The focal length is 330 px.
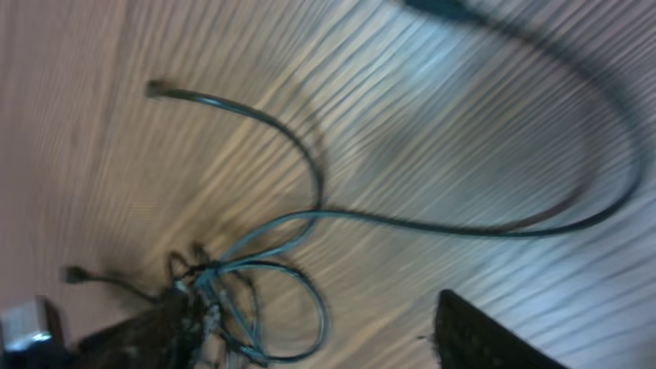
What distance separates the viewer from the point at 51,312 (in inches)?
11.33

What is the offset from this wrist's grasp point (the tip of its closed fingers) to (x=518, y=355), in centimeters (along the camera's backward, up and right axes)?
(3.5, 0.4, 3.5)

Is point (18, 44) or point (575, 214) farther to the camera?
point (18, 44)

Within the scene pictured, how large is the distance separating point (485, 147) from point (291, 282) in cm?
16.7

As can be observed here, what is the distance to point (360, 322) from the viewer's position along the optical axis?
24.3 centimetres

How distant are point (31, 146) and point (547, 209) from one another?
0.433 meters

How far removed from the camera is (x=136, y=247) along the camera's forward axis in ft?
1.030

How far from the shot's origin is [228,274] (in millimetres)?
278

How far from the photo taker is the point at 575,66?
14.6cm

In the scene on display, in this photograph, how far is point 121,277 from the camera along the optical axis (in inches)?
13.47

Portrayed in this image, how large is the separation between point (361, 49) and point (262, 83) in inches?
2.57

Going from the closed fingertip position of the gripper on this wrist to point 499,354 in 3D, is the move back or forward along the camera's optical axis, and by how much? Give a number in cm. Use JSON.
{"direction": "back", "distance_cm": 3.4}

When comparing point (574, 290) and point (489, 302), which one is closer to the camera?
point (574, 290)

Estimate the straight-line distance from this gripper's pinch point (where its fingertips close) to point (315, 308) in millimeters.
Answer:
172

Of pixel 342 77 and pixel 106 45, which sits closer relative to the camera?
pixel 342 77

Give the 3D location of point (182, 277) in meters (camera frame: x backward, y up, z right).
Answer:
(-0.301, -0.086, -0.129)

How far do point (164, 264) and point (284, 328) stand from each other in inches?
5.02

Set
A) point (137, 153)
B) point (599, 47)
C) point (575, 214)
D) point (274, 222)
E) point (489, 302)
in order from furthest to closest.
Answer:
point (137, 153), point (274, 222), point (489, 302), point (575, 214), point (599, 47)

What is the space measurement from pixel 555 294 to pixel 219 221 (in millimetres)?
226

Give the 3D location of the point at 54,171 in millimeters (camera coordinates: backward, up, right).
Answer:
(-322, 11, -265)

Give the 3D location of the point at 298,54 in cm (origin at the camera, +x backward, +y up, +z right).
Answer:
(-19.1, 7.4, -1.5)

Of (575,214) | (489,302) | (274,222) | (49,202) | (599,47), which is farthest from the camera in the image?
(49,202)

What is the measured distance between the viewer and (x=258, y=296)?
274 mm

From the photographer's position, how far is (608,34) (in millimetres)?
138

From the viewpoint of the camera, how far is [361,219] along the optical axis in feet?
0.697

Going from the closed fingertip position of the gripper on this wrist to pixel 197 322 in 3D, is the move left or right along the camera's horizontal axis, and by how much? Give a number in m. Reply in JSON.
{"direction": "left", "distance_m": 0.033}

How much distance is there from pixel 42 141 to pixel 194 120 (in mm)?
193
